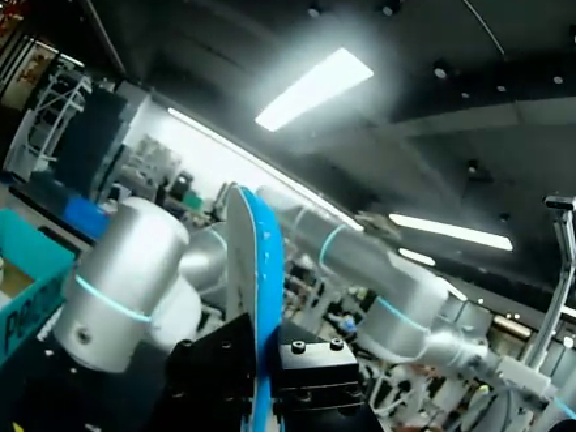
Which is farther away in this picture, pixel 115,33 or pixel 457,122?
Pixel 115,33 is the more distant one.
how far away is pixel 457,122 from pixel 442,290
It comes to 2.28 metres.
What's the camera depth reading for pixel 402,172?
I'd say 3.89 metres.
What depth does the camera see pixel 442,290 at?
About 0.47 metres.
